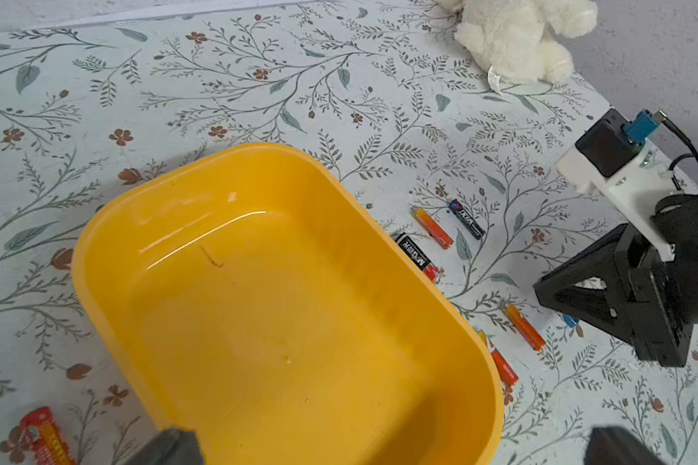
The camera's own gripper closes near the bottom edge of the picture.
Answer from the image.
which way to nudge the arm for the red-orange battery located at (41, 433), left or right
left
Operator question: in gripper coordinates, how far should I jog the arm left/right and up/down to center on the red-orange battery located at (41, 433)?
left 186mm, down 117mm
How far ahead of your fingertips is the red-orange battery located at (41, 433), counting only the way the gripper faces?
92mm
